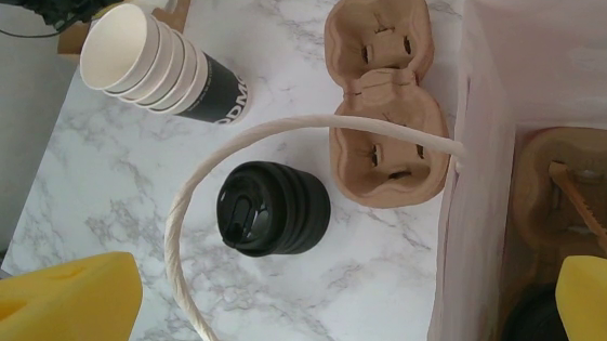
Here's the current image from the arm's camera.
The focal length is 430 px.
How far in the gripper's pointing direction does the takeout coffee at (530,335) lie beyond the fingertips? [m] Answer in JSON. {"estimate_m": 0.090}
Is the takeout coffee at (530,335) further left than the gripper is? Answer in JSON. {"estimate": false}
